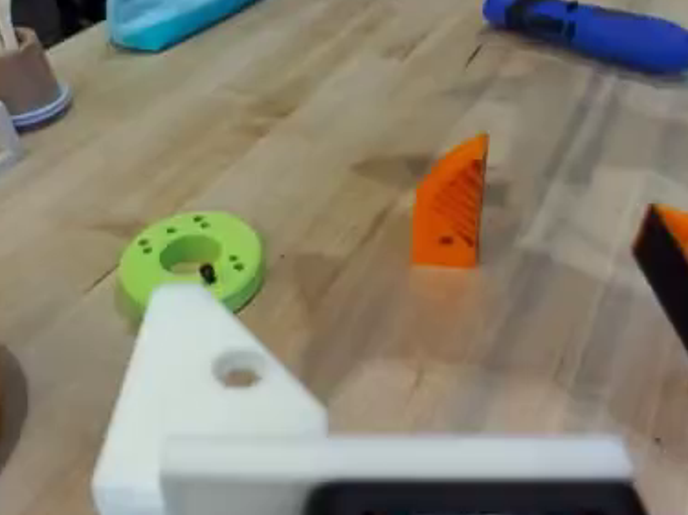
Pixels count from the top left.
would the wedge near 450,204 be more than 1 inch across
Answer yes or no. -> yes
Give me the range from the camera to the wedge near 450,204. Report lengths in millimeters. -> 390 millimeters
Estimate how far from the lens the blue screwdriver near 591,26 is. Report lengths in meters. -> 0.602 meters
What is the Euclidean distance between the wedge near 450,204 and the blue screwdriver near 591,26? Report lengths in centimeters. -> 31.4 centimeters
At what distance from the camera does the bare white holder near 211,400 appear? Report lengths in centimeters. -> 10.2 centimeters
